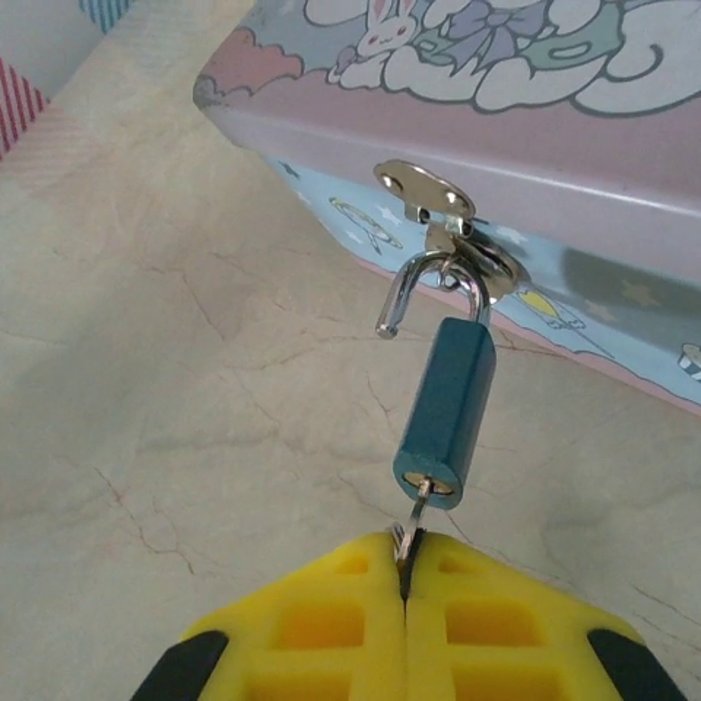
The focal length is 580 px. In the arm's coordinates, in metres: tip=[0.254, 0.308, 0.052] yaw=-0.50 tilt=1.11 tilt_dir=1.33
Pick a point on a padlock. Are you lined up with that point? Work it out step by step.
Padlock: pixel (443, 409)
Going straight down, the gripper lands at: (494, 609)
Error right in the image: about 0.015 m (measured parallel to the ground, though from here the point appears left of the landing spot)
Error up in the image: about 0.018 m
Image right, in the arm's axes = (cos(yaw), sin(yaw)) = (cos(-0.50), sin(-0.50)) = (0.878, -0.479)
Image up, in the arm's axes = (-sin(yaw), cos(yaw)) = (0.479, 0.878)
Move = error right * image right + error up * image up = 0.015 * (0.878, -0.479) + 0.018 * (0.479, 0.878) = (0.022, 0.009) m
Target = tip + move = (0.254, 0.308) + (0.022, 0.009) = (0.276, 0.317) m
Length of the move = sqrt(0.022^2 + 0.009^2) = 0.024 m
Lined up (within 0.02 m)? 0.024 >= 0.02, so no
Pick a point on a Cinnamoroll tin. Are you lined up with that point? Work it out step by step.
Cinnamoroll tin: pixel (637, 132)
Going straight down, the gripper lands at: (494, 609)
Error right in the image: about 0.050 m
Error up in the image: about 0.039 m
Image right, in the arm's axes = (cos(yaw), sin(yaw)) = (cos(-0.50), sin(-0.50)) = (0.878, -0.479)
Image up, in the arm's axes = (-sin(yaw), cos(yaw)) = (0.479, 0.878)
Move = error right * image right + error up * image up = 0.050 * (0.878, -0.479) + 0.039 * (0.479, 0.878) = (0.063, 0.010) m
Target = tip + move = (0.254, 0.308) + (0.063, 0.010) = (0.317, 0.318) m
Length of the move = sqrt(0.063^2 + 0.010^2) = 0.064 m
Lined up (within 0.02 m)? 0.064 >= 0.02, so no
